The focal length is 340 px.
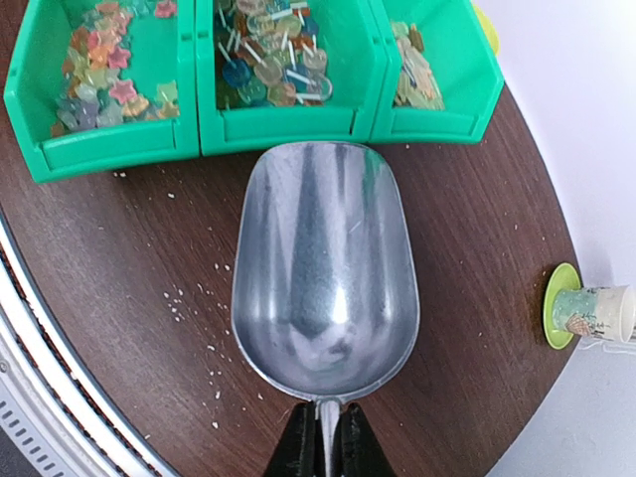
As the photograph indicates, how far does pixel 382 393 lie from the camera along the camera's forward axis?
0.348 meters

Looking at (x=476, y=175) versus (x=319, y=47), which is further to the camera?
(x=476, y=175)

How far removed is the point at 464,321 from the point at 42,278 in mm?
474

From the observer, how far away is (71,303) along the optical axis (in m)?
0.238

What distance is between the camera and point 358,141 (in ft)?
0.801

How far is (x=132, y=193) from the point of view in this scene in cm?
26.7

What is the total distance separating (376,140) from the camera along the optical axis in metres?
0.248

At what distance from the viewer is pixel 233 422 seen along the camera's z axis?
0.932 feet

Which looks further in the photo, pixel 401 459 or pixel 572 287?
pixel 572 287

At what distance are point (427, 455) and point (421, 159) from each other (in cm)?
38.6

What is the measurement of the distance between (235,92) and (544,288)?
0.543 m

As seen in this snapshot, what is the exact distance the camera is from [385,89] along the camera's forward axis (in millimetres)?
217

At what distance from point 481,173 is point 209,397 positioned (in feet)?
1.431

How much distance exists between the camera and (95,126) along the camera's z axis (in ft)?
0.683

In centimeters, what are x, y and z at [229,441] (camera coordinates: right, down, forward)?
(-9.3, 20.2, 28.0)

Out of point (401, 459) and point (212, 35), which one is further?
point (401, 459)

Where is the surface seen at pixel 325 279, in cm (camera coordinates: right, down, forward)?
(0.1, 1.2, 9.5)
